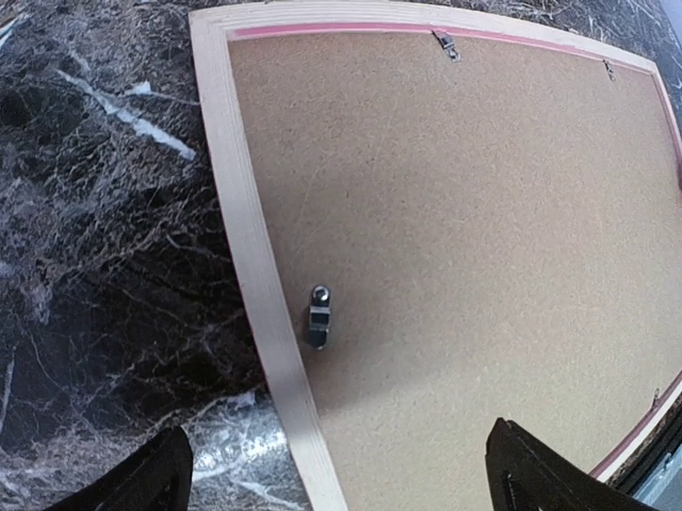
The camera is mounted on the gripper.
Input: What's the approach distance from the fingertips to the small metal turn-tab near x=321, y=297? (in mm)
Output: About 59 mm.
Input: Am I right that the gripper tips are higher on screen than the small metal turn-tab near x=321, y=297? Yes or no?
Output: No.
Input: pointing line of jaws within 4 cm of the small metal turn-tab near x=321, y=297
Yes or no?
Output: yes
